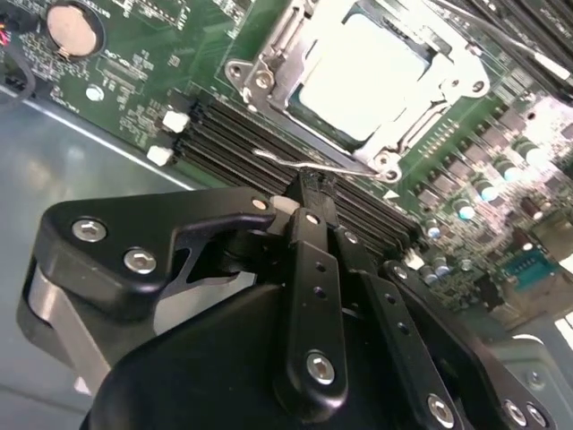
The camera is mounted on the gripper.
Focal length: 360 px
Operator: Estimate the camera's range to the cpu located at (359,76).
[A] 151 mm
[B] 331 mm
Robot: A
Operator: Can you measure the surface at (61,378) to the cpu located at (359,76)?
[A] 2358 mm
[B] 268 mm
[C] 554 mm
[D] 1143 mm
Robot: B
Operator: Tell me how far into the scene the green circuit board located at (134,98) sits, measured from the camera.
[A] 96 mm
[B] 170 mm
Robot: B
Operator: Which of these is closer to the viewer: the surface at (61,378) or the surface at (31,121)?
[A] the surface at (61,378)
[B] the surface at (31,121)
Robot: B
